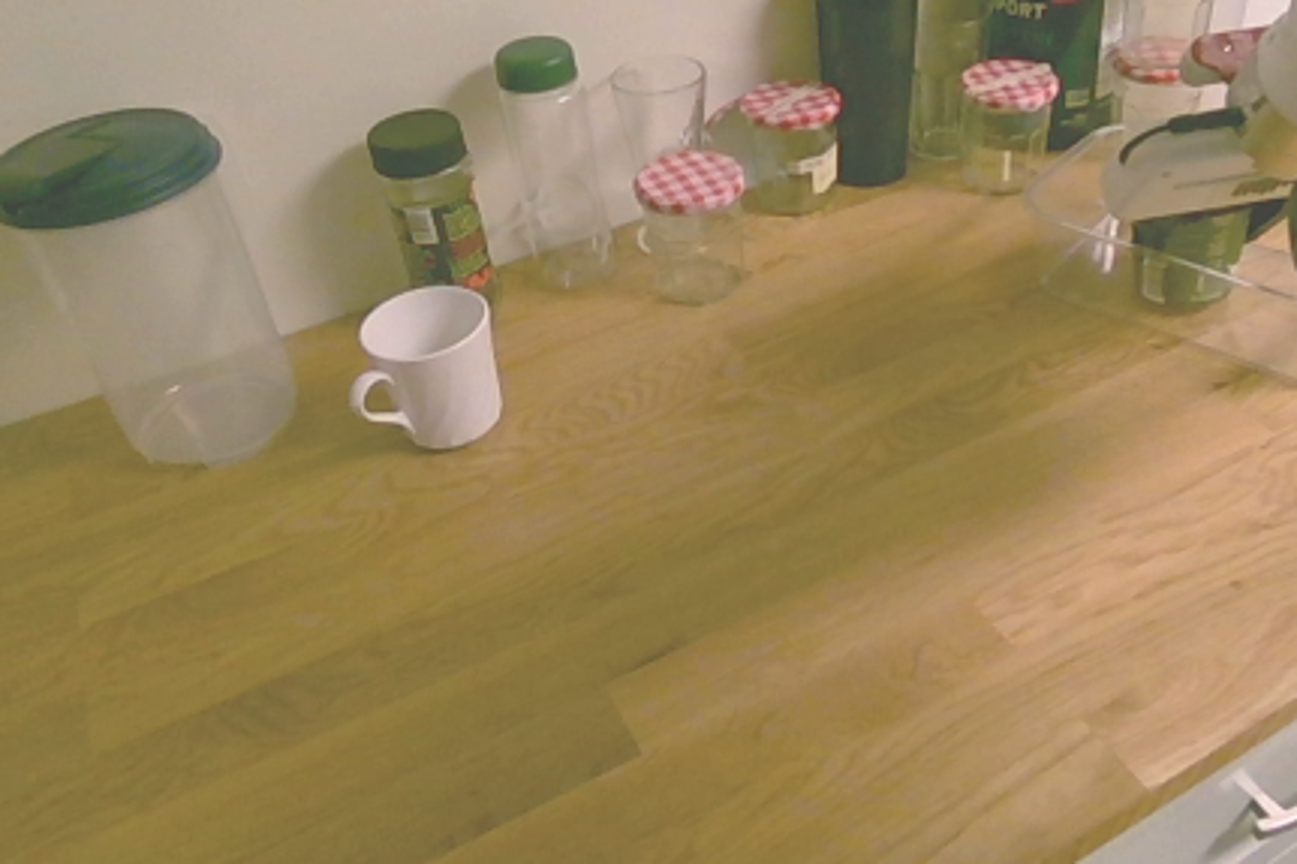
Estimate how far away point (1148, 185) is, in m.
0.70
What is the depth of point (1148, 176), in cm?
69.9
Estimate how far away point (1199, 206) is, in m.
0.75
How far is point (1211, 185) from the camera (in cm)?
72.4
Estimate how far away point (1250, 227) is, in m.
0.84
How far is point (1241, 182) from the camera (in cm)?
72.6
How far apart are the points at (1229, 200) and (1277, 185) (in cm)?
3.0
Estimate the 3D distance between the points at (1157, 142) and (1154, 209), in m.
0.06
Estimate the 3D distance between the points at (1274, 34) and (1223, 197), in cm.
12.2
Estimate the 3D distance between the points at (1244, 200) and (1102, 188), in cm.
9.2
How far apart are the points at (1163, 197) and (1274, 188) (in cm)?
8.0
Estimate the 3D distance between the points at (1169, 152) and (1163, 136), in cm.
1.5
